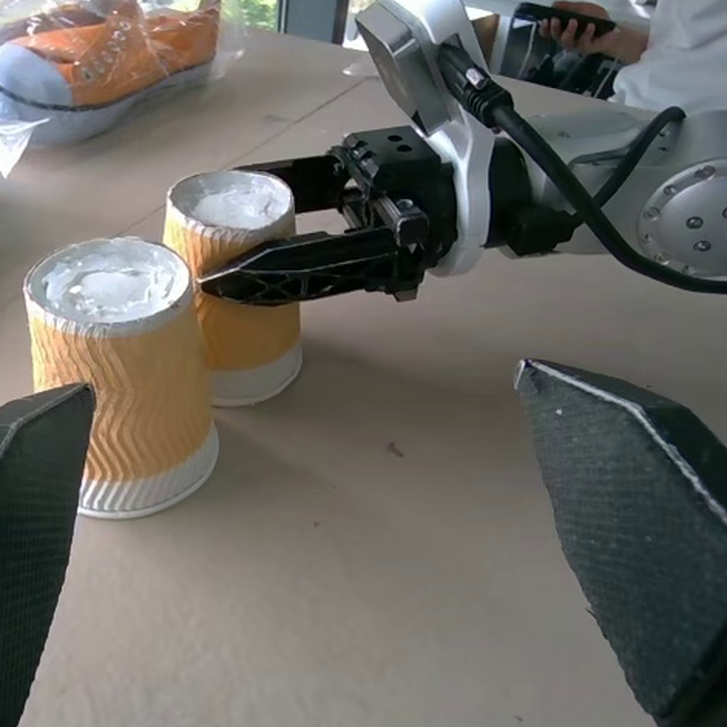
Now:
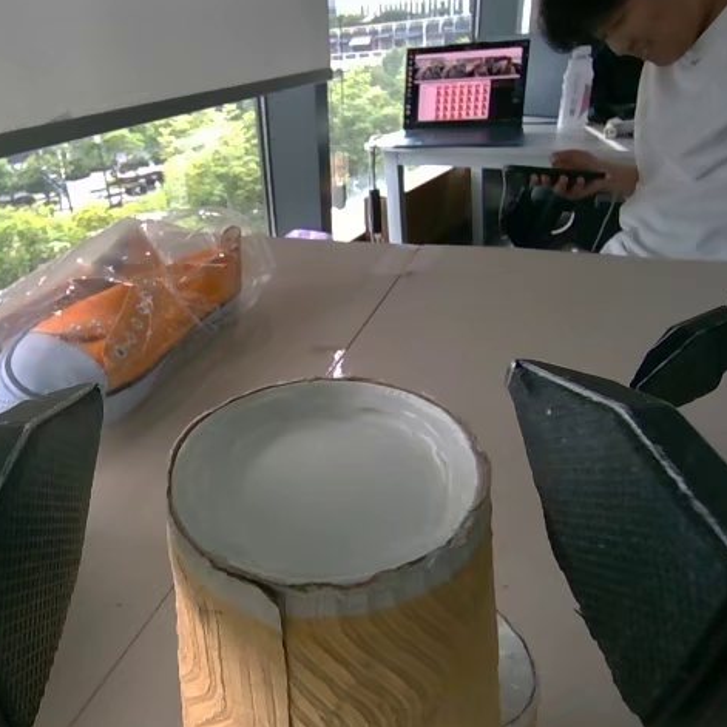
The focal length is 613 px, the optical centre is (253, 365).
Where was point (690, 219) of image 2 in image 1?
[678, 91]
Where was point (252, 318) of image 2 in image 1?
[219, 88]
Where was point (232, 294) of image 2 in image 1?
[203, 58]
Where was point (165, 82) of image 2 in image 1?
out of view
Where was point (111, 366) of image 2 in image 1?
[77, 85]
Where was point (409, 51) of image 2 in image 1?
out of view
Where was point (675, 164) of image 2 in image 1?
[683, 27]
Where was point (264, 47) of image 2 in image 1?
out of view
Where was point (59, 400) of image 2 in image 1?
on the gripper
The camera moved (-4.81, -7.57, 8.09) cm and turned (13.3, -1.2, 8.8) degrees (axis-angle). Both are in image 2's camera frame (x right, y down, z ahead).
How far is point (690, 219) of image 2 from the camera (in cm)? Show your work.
Match in image 1: (678, 91)
Lens distortion: too large to triangulate
Depth by eye: about 94.5 cm
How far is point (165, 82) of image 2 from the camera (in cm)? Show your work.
Match in image 1: out of view, so can't triangulate
Depth by eye: about 88.6 cm
